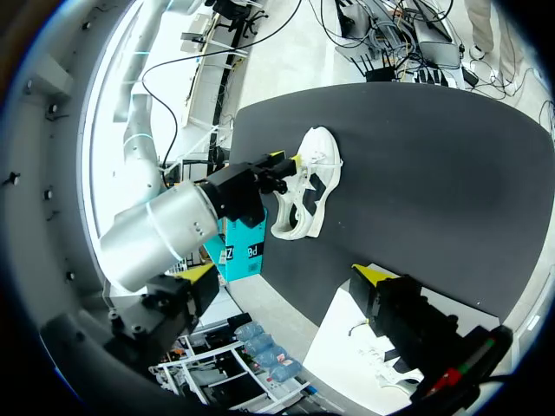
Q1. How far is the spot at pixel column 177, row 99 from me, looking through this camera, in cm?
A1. 238.8 cm

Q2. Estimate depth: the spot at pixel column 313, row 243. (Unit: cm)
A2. 49.8 cm

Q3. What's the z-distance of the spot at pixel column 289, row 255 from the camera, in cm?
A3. 58.2 cm

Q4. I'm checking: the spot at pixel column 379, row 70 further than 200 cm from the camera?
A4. Nope

